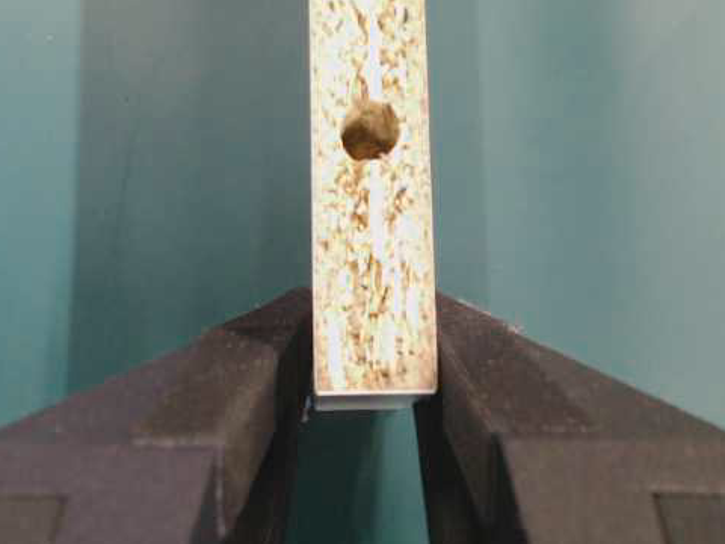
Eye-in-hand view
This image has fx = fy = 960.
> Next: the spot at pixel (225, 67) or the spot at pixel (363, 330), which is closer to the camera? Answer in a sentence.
The spot at pixel (363, 330) is nearer.
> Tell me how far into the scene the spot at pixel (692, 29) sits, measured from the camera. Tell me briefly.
Somewhere near 18.3 cm.
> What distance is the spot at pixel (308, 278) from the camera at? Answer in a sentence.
I'd say 16.9 cm.
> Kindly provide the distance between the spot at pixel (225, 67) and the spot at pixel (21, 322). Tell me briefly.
Straight line: 5.8 cm.
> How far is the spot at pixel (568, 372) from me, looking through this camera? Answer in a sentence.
It's roughly 10.6 cm from the lens.
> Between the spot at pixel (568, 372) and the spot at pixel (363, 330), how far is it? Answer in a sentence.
They're about 2.4 cm apart.
